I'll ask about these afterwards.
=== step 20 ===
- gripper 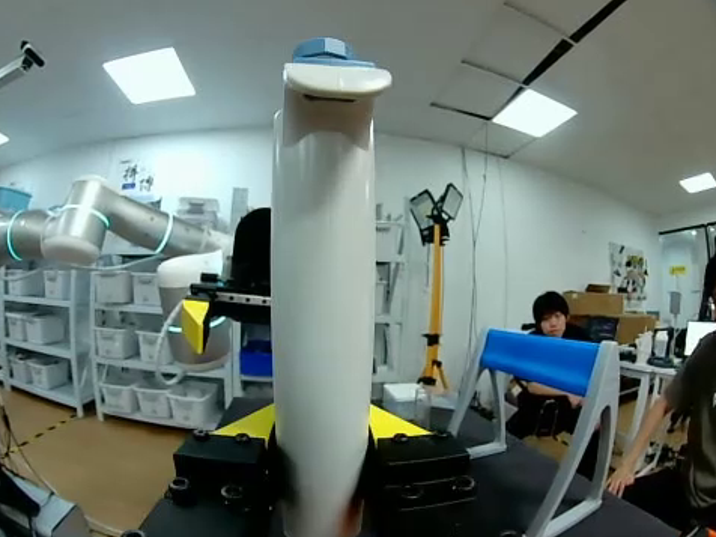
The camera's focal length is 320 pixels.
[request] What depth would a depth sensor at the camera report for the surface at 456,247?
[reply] 9.4 ft
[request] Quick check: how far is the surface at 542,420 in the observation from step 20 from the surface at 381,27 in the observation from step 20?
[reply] 8.0 ft
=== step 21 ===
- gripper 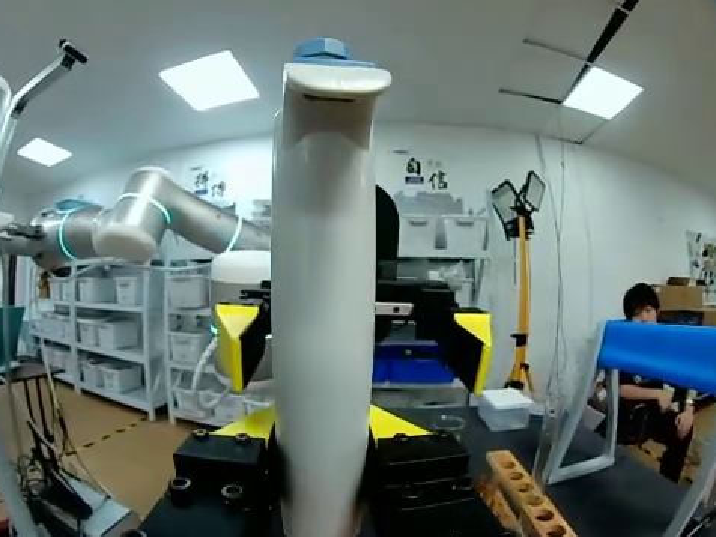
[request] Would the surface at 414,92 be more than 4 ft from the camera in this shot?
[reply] yes
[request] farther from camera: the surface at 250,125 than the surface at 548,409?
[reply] yes
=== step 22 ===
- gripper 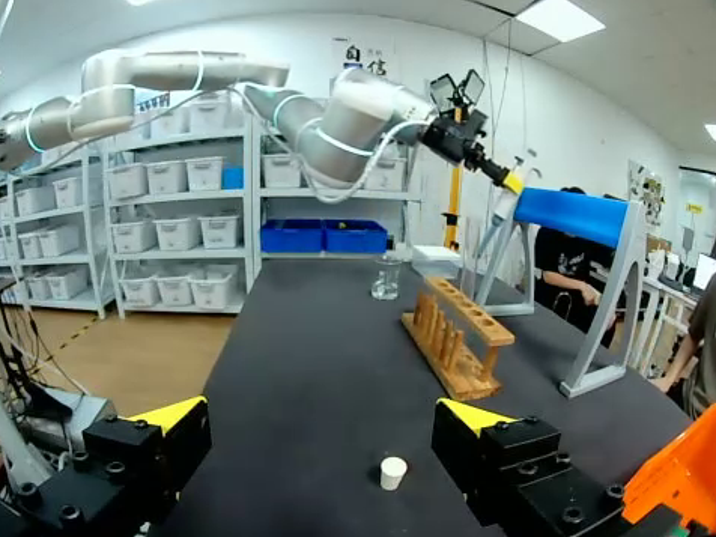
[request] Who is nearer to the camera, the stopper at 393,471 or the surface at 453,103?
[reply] the stopper at 393,471
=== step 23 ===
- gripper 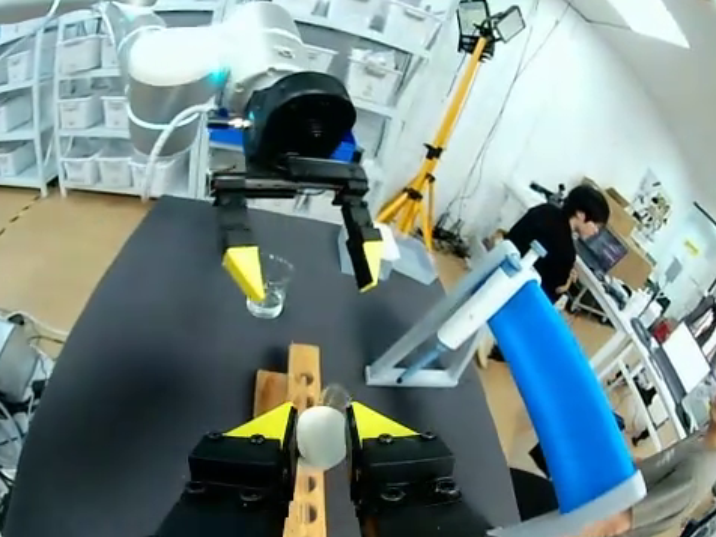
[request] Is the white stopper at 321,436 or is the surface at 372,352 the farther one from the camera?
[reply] the surface at 372,352
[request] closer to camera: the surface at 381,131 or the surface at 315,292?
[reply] the surface at 315,292
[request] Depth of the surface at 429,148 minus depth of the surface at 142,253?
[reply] 4.0 ft
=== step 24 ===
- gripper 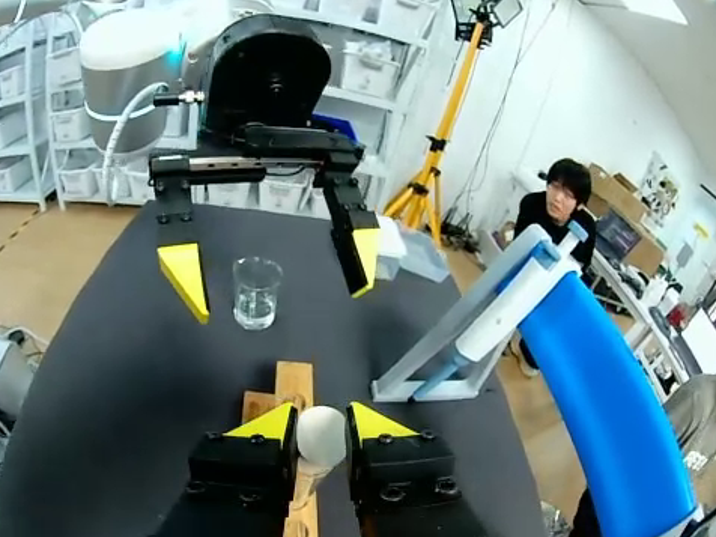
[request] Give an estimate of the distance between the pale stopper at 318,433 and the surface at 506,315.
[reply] 0.6 ft
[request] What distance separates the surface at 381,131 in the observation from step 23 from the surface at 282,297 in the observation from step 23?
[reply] 6.8 ft
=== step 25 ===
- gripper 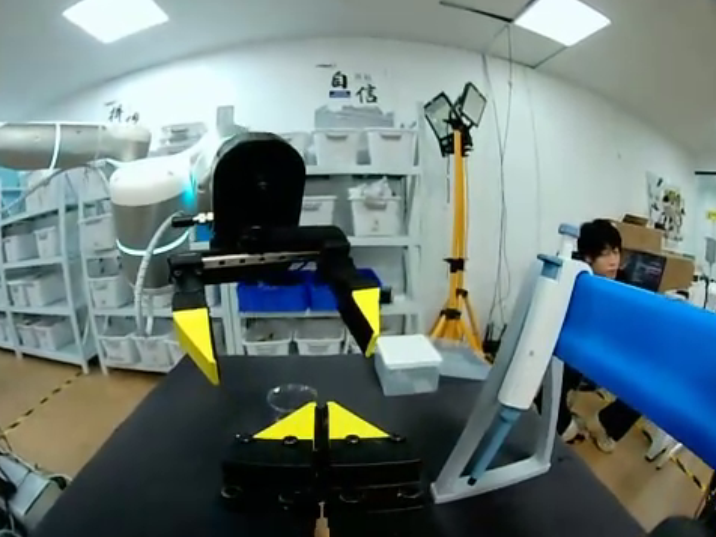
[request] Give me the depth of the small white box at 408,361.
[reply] 1.7 ft
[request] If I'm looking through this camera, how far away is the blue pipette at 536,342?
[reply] 0.7 ft
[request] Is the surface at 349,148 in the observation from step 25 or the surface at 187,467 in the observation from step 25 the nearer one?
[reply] the surface at 187,467 in the observation from step 25
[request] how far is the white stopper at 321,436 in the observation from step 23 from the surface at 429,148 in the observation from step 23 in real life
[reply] 6.0 ft
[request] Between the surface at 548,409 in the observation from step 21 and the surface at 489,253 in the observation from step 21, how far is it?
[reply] 6.1 ft
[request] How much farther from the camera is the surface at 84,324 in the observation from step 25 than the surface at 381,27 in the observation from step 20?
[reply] 1.4 ft
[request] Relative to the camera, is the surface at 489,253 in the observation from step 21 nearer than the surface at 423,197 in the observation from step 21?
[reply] yes
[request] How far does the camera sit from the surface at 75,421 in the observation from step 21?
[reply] 5.1 ft
